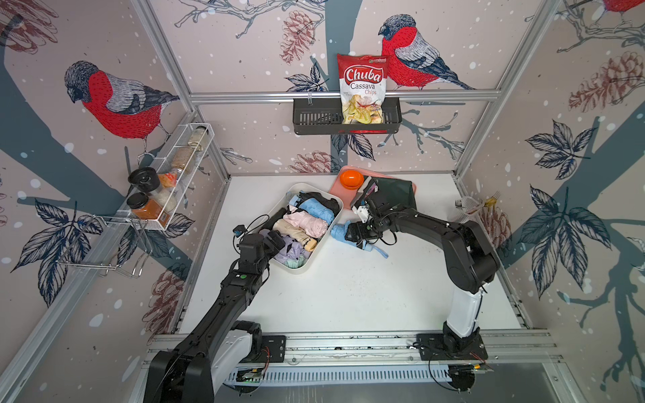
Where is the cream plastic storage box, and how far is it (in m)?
(299, 186), 1.083 m
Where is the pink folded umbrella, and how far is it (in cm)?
(315, 227), 90.2 cm
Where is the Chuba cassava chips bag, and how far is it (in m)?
(363, 79), 0.829 m
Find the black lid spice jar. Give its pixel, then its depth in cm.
(145, 179), 62.8 cm
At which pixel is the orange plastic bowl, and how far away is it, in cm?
(350, 179), 115.1 cm
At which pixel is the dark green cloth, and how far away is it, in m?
(399, 194), 1.133 m
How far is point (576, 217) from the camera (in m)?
0.679
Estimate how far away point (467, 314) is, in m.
0.584
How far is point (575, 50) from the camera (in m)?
0.674
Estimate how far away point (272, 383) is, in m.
0.703
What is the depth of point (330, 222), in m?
0.953
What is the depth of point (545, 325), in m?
0.795
